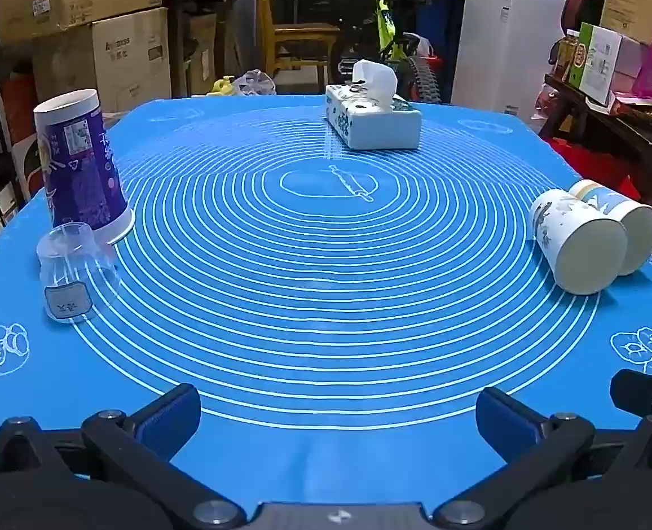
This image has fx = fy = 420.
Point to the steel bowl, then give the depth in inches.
Not in view
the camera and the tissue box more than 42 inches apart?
Nope
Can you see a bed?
Nope
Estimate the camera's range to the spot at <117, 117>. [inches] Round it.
37
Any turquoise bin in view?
Nope
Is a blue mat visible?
Yep
